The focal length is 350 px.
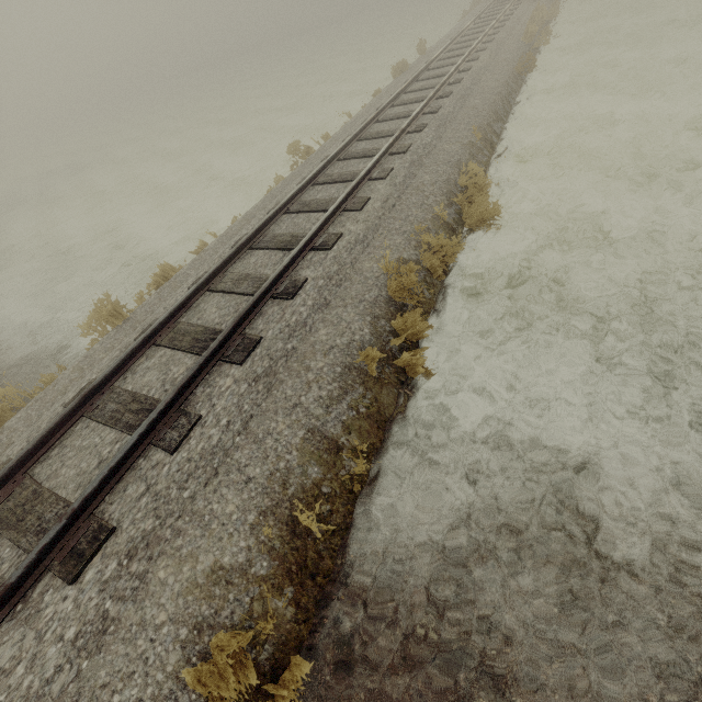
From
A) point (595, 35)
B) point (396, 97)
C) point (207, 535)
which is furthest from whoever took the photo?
point (595, 35)

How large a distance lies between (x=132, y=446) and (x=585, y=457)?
5120mm

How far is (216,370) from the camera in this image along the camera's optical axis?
4.99m

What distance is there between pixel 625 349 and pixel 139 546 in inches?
244

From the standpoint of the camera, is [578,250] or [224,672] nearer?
[224,672]

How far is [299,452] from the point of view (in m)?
3.97

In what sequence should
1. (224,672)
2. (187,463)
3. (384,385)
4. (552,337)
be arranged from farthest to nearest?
(552,337) → (384,385) → (187,463) → (224,672)

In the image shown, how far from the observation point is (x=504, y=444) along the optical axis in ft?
13.5

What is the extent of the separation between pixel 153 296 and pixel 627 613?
8.50 metres

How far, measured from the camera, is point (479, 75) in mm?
12250

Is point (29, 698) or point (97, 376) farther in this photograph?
point (97, 376)

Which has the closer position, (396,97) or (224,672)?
(224,672)

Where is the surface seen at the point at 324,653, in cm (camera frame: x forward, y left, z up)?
(315, 24, -271)

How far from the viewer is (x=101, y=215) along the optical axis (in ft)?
51.9

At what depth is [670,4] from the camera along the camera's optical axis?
1648cm

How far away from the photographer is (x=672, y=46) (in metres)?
12.7

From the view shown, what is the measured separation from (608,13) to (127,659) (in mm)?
29776

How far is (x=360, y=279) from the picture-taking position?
231 inches

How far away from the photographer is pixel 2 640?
10.5 feet

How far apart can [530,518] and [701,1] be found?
82.4 feet

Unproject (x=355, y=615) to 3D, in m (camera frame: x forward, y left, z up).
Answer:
(3.29, -0.05, -2.48)
